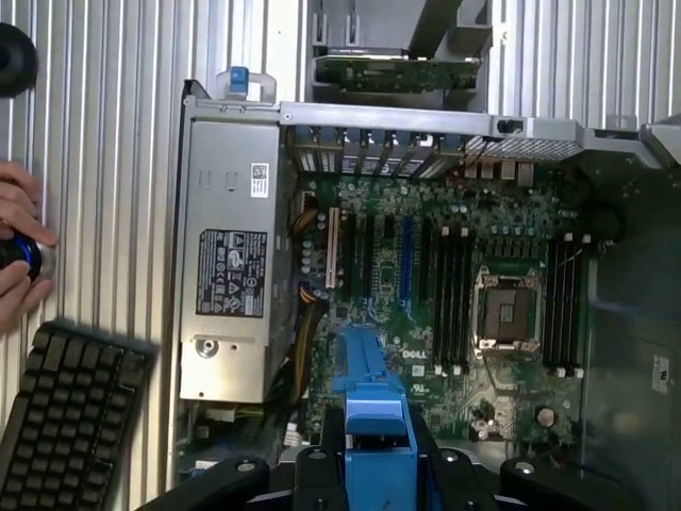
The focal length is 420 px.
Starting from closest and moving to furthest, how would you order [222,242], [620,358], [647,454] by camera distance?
[222,242]
[647,454]
[620,358]

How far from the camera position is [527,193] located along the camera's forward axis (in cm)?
46.6

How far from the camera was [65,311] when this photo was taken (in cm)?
48.0

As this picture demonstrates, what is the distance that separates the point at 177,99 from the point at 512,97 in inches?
15.17

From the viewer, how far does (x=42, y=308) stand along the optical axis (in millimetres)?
479

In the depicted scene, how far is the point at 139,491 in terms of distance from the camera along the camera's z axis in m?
0.481

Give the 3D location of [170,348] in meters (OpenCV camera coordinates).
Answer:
(-0.125, 0.065, 0.310)

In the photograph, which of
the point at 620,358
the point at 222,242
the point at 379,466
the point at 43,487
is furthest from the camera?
the point at 43,487

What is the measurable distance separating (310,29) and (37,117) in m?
0.331

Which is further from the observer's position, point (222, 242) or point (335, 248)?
point (335, 248)

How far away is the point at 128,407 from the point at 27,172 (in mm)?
284

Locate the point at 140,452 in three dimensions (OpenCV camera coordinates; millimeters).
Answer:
(-231, 223, 481)

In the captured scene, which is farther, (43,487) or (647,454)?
(43,487)

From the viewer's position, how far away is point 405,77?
427mm

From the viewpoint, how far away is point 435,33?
0.418 meters

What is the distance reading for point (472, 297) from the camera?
18.31 inches

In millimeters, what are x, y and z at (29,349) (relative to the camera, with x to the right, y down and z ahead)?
(-358, 103, 478)

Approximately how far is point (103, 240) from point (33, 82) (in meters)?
0.201

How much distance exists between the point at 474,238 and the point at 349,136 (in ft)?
0.654

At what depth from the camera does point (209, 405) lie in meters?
0.370

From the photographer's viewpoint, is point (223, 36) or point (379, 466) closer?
point (379, 466)

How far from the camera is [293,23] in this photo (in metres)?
0.475

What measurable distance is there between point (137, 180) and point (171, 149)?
0.053 m
